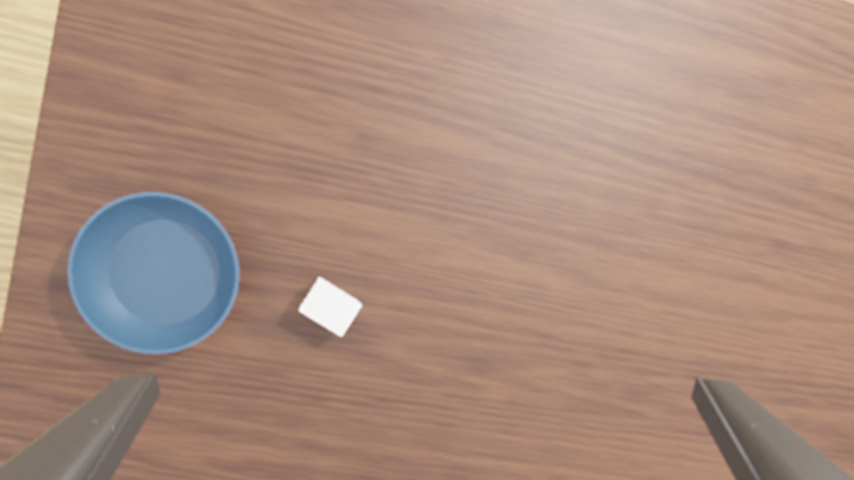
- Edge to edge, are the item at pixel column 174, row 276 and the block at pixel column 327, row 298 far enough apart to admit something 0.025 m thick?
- Yes.
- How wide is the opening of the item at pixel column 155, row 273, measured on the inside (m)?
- About 0.093 m.
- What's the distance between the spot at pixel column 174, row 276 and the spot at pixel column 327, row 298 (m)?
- About 0.099 m.
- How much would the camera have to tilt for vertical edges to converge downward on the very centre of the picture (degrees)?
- About 10 deg.
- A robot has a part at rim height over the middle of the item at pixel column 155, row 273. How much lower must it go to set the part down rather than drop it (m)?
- About 0.025 m.
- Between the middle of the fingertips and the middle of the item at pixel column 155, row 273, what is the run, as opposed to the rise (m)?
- About 0.115 m.
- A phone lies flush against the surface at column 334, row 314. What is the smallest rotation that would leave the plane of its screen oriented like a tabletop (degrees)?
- About 0 deg.
